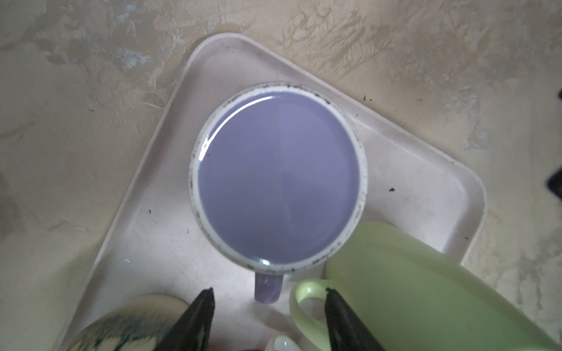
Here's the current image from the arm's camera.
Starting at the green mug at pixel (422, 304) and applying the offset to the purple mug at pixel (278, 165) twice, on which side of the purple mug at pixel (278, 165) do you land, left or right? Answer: Left
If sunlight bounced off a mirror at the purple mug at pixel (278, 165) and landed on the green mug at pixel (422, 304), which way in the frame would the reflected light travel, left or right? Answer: Right
